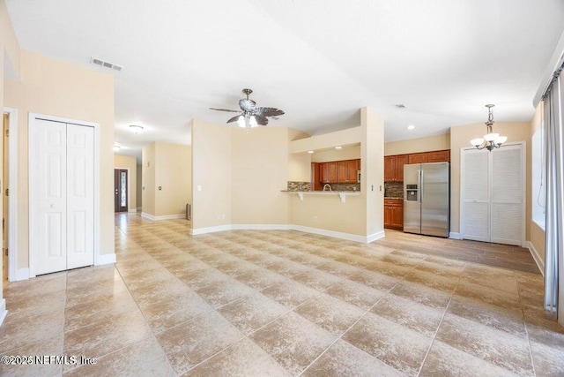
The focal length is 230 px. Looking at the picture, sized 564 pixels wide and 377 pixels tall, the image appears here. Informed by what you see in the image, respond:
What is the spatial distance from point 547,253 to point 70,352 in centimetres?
429

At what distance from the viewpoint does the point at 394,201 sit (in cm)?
693

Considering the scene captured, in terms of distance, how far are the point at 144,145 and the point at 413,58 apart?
30.8 feet

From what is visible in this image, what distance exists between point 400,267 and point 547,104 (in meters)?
2.56

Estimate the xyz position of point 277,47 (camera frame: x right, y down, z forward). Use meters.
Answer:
(-0.06, -1.71, 2.77)

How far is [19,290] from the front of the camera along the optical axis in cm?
263

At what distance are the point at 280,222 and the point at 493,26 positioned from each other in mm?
5424

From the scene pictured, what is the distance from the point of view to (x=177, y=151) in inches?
357

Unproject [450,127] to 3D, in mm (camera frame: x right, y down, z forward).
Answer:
(4247, -1530, 5723)

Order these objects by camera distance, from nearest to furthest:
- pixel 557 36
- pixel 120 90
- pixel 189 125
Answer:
pixel 557 36, pixel 120 90, pixel 189 125

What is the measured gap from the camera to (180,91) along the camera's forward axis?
409 centimetres

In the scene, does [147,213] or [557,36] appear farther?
[147,213]

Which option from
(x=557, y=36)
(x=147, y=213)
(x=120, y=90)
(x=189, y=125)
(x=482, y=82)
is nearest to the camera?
(x=557, y=36)

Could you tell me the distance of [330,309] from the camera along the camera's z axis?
2.23 metres

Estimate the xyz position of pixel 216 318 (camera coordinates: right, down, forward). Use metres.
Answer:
(-0.60, 1.18, 2.08)

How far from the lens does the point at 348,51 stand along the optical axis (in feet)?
9.09

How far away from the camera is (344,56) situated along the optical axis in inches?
114

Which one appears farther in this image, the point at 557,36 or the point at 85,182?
the point at 85,182

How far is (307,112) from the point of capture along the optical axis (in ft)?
17.1

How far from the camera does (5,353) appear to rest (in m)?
1.61

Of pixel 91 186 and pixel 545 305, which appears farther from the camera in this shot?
pixel 91 186

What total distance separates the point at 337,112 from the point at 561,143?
362 centimetres

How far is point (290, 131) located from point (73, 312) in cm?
569
